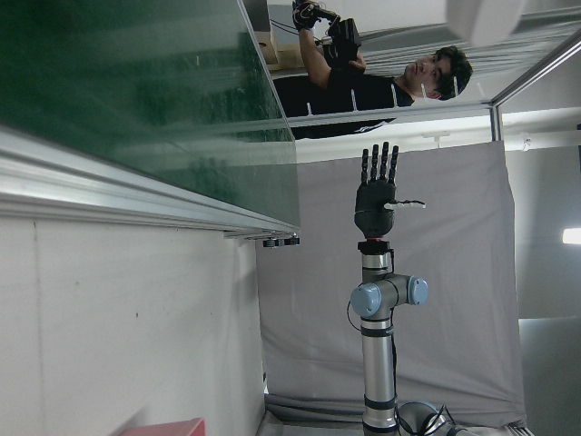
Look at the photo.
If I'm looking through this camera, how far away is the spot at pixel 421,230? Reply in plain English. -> Seen from the camera, the spot at pixel 421,230 lies at a depth of 5.0 ft.
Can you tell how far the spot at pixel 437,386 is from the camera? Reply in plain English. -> The estimated depth of the spot at pixel 437,386 from the camera is 4.9 ft.
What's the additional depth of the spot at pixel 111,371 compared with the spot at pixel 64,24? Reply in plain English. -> Compared with the spot at pixel 64,24, the spot at pixel 111,371 is farther from the lens by 1.3 ft.
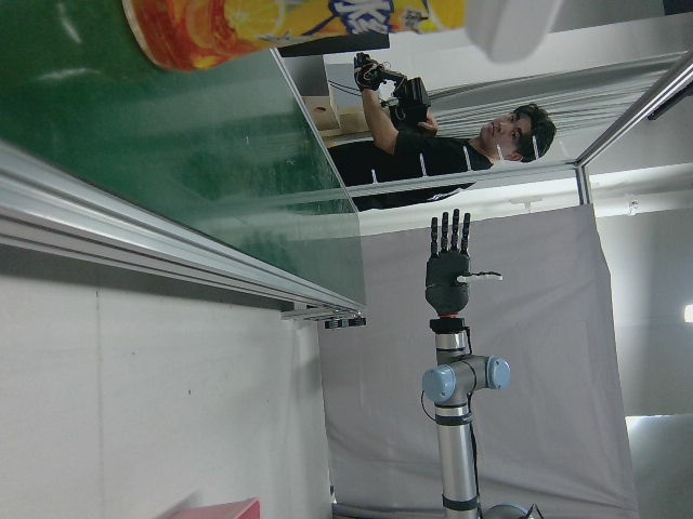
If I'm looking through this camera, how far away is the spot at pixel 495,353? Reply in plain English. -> Seen from the camera, the spot at pixel 495,353 lies at a depth of 5.2 ft.
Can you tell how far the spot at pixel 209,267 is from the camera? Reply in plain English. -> The estimated depth of the spot at pixel 209,267 from the camera is 1.1 ft.
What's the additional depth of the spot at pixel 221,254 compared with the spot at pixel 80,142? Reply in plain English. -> Compared with the spot at pixel 80,142, the spot at pixel 221,254 is farther from the lens by 0.5 ft.
